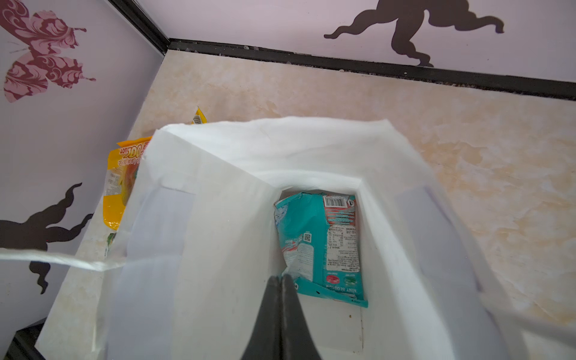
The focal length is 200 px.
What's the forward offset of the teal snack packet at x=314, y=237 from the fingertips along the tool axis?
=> ~15.7cm
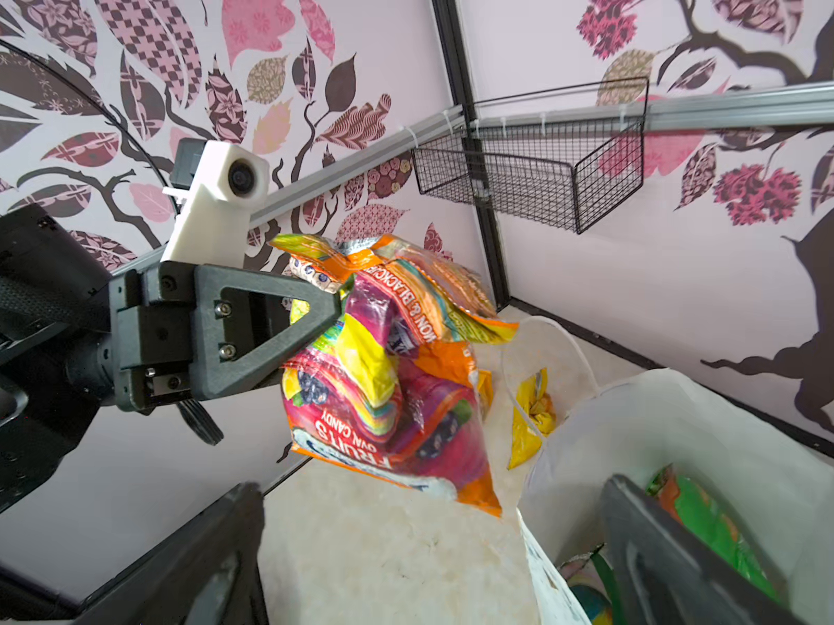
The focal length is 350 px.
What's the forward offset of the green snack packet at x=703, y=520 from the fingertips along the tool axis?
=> ~13.4cm
